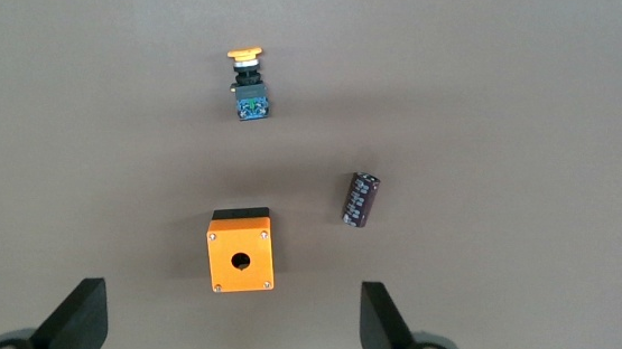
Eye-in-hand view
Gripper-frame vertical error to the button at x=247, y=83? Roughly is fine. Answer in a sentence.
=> The TCP, moving up or down in the end effector's frame to center on the button at x=247, y=83, needs to go 8 centimeters up.
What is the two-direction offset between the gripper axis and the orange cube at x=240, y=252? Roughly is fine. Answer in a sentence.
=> Move the gripper 2 centimeters left and 11 centimeters down.
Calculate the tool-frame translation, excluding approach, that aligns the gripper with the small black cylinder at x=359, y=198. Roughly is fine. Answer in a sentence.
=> It's 13 centimeters right and 6 centimeters down.
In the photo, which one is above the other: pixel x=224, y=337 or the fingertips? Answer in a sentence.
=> The fingertips appear above pixel x=224, y=337 in the photo.
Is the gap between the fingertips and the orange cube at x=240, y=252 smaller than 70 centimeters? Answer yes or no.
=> Yes.
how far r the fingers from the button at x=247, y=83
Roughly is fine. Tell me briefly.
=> 35 centimeters away.
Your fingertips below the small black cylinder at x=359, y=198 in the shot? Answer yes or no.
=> Yes.
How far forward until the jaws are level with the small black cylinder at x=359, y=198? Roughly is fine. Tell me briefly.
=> Around 35 centimeters to go.
